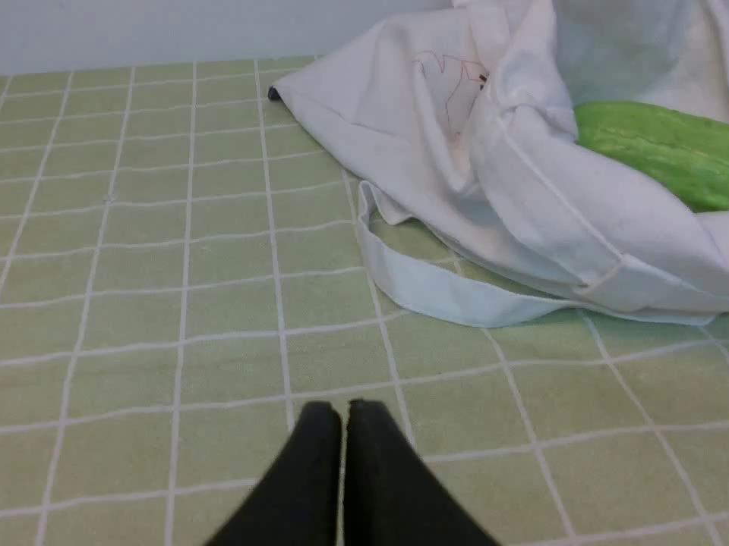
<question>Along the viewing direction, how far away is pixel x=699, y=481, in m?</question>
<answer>0.286 metres</answer>
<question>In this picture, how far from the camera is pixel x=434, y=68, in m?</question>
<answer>0.428 metres</answer>
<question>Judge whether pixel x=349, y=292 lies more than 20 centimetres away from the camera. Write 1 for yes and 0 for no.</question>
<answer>1</answer>
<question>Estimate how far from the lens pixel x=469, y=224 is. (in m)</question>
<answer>0.370 metres</answer>
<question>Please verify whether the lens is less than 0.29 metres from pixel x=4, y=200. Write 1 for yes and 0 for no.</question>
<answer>0</answer>
